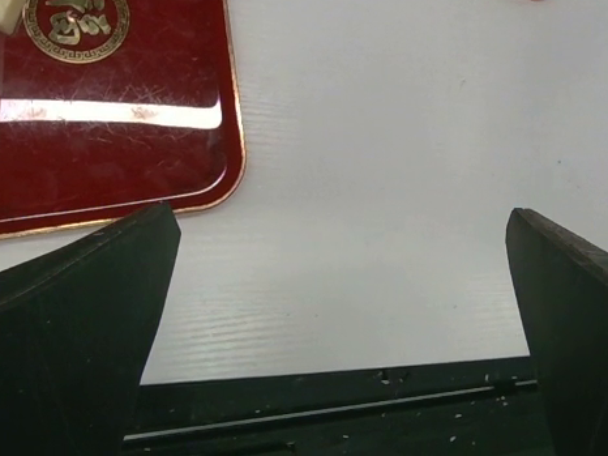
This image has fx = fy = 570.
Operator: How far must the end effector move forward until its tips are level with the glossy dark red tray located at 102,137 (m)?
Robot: 0.13 m
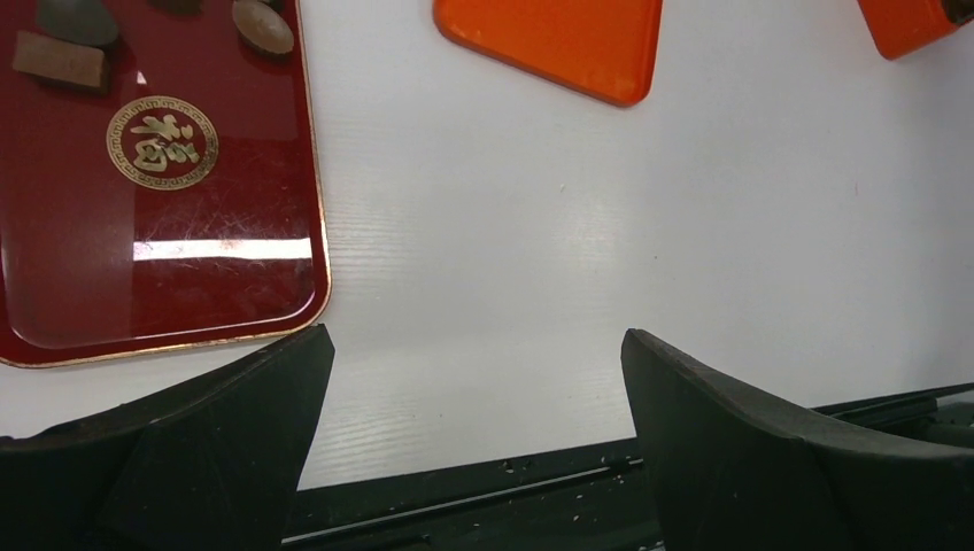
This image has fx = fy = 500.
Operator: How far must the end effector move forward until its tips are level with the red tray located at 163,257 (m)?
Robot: 0.10 m
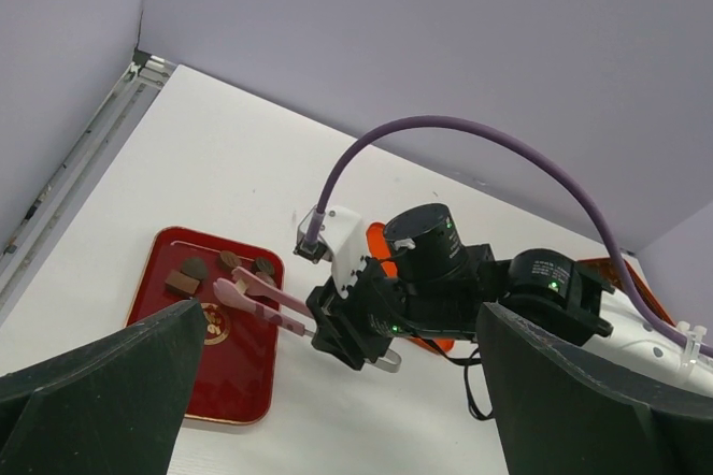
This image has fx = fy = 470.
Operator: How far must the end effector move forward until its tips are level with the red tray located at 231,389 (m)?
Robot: 0.13 m
